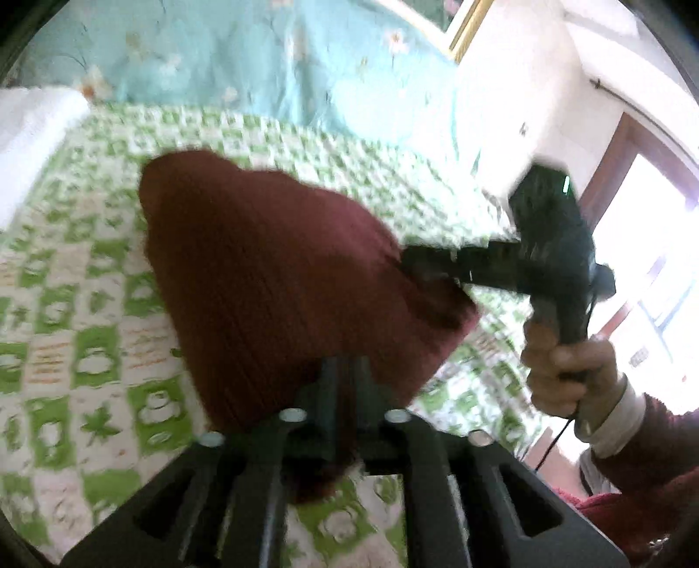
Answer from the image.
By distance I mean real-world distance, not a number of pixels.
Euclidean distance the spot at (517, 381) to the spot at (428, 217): 13.9 in
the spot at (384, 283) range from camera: 7.8 in
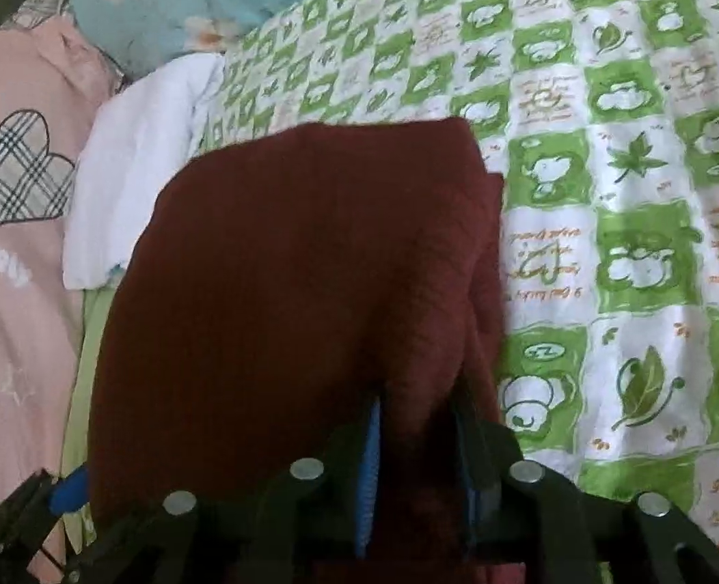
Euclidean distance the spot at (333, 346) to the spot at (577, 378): 3.2 in
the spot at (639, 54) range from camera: 6.3 in
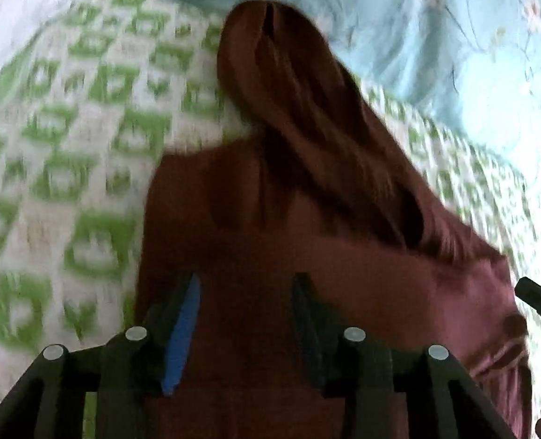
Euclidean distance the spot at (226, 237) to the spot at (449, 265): 9.2 in
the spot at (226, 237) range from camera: 6.2 in
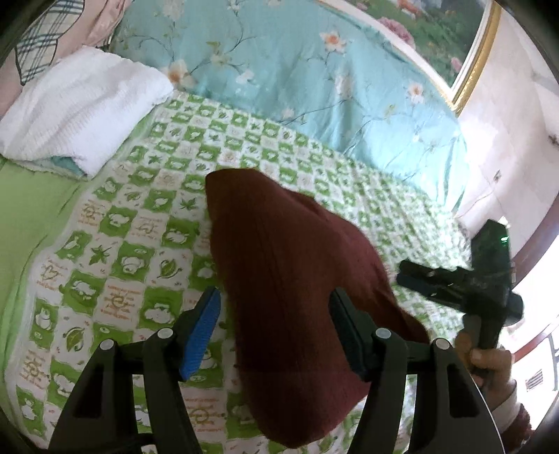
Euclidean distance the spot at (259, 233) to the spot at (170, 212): 5.3 in
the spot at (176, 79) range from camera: 15.2 in
